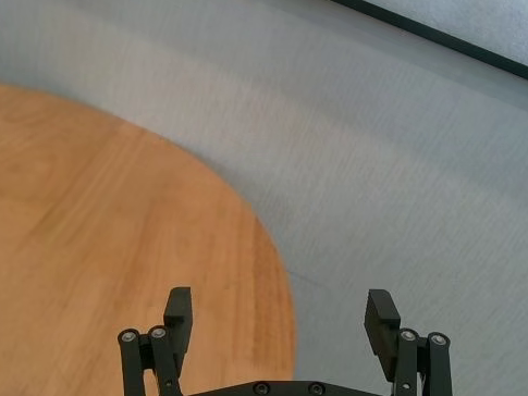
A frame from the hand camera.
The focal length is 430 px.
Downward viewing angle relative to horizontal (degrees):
28
